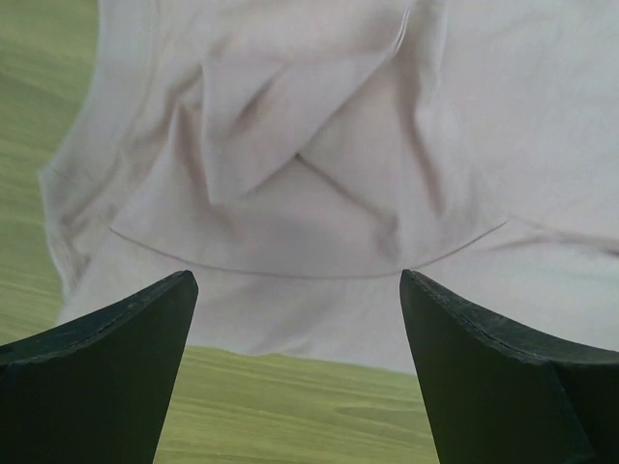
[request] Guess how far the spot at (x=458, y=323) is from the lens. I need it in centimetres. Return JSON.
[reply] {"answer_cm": 9.2}
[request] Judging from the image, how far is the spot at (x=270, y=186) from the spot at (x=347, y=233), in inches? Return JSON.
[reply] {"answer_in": 2.1}
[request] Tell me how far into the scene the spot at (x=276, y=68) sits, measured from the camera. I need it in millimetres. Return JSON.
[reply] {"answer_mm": 198}
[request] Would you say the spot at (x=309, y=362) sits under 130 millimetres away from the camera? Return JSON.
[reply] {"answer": false}
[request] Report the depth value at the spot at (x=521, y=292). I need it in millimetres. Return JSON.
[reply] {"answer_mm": 238}
